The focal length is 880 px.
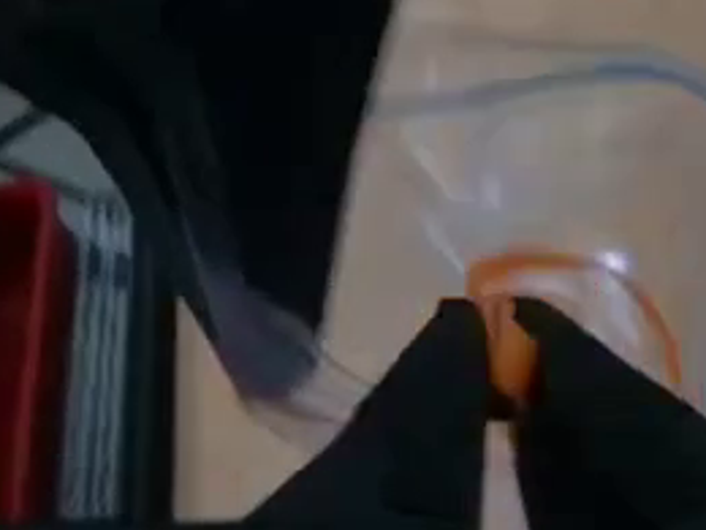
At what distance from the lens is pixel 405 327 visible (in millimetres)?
394

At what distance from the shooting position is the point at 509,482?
341 millimetres

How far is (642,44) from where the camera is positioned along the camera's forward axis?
1.167ft

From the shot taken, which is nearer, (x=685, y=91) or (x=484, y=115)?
(x=685, y=91)

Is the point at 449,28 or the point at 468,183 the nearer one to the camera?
the point at 468,183

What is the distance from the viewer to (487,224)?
15.03 inches

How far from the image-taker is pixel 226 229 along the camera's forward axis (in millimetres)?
147

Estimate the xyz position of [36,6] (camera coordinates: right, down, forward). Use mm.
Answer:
(-53, -43, 149)

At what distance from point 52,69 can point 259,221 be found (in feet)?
0.144

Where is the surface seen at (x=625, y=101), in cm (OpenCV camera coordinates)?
(11.4, -6.8, 35.4)

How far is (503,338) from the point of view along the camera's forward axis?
99mm

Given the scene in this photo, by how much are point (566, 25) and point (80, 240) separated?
112.2 centimetres

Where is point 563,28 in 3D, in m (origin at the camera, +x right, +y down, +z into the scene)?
(0.095, -0.107, 0.384)

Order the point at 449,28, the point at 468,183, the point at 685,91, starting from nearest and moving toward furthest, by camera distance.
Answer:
the point at 685,91
the point at 468,183
the point at 449,28

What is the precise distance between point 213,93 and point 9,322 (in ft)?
4.255

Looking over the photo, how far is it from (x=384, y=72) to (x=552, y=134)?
11.2 cm

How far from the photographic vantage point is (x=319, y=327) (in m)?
0.164

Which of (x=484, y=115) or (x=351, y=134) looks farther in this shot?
(x=484, y=115)

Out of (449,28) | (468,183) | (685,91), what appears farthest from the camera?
(449,28)

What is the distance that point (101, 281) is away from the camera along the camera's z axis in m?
1.382

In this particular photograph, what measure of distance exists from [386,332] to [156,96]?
0.265m

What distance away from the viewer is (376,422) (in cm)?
7.4

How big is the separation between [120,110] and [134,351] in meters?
0.349
